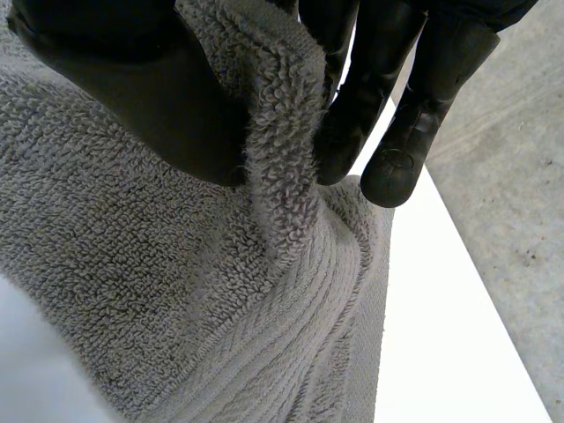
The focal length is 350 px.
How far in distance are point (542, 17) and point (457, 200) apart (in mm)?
284

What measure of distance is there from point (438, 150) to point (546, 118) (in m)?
0.152

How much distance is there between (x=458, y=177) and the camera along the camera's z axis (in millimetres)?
568

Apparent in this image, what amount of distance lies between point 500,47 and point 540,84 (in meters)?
0.086

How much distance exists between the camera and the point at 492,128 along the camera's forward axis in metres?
0.535

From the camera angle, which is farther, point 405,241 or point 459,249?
point 459,249

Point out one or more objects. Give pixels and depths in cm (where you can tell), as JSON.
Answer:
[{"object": "towel", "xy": [132, 283]}, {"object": "grey wall", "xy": [501, 219], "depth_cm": 52.3}]

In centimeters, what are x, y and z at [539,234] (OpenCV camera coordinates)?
(37.1, 3.7, 48.9)

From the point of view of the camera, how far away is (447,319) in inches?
15.69

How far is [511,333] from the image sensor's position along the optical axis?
0.507 m

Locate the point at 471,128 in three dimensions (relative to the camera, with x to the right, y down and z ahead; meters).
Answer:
(0.310, -0.130, 0.556)

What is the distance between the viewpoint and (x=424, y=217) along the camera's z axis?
0.485 metres

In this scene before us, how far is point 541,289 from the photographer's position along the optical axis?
48.5 centimetres

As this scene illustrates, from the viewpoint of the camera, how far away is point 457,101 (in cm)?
57.1

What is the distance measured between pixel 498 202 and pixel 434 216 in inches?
4.26

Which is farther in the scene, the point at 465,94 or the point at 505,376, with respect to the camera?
the point at 465,94

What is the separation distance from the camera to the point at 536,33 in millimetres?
498
